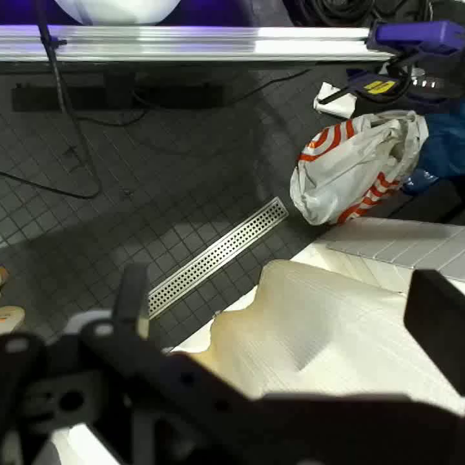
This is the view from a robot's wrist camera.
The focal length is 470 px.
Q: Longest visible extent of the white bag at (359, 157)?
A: 0.4 m.
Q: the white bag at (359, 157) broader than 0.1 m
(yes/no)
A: Yes.
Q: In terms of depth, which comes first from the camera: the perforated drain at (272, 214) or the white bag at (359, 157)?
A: The white bag.
